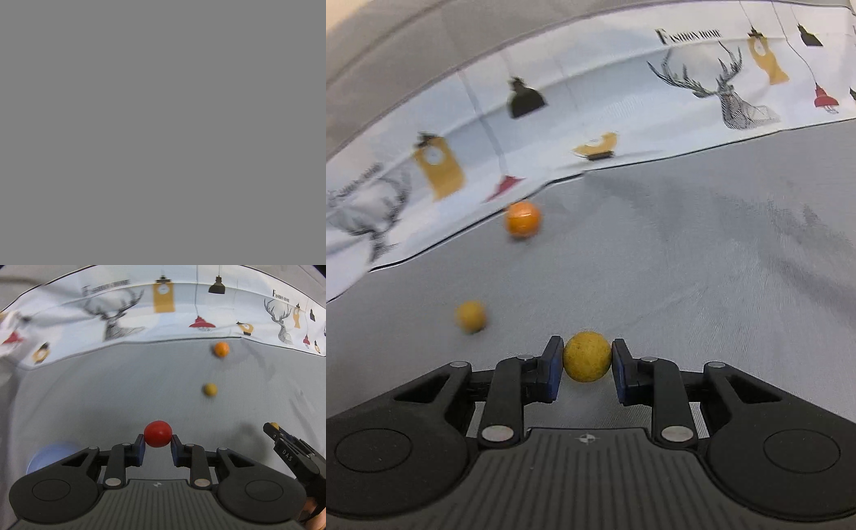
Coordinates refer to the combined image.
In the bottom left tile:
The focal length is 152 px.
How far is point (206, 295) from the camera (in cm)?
34.9
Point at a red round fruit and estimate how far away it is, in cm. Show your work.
Pixel: (158, 433)
Endpoints: (143, 434), (172, 434)
Apparent size = 172 - 143 = 29 px
True size ≈ 2.6 cm
Depth = focal length × true size / apparent size = 152 × 2.6 / 29 = 13.6 cm
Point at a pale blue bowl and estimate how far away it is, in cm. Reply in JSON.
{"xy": [50, 456], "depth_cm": 21.9}
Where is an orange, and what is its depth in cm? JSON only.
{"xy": [222, 349], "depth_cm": 31.6}
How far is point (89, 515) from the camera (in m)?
0.037
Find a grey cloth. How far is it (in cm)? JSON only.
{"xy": [101, 397], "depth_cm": 28.6}
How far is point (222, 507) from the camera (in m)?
0.043
